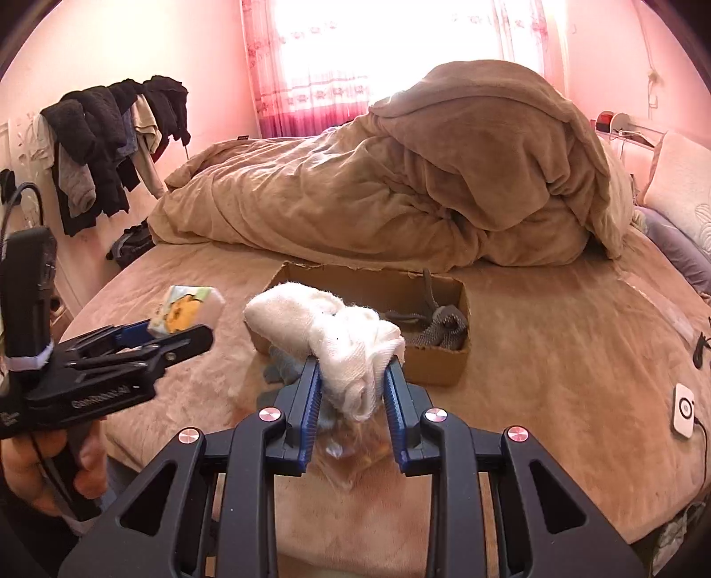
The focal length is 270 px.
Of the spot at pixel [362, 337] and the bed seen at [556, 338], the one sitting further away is the bed seen at [556, 338].
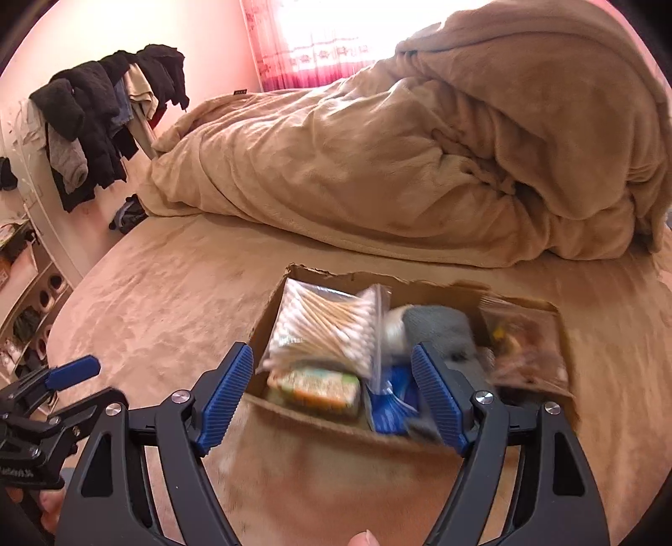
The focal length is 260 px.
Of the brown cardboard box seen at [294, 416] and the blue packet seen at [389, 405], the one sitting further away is the blue packet.
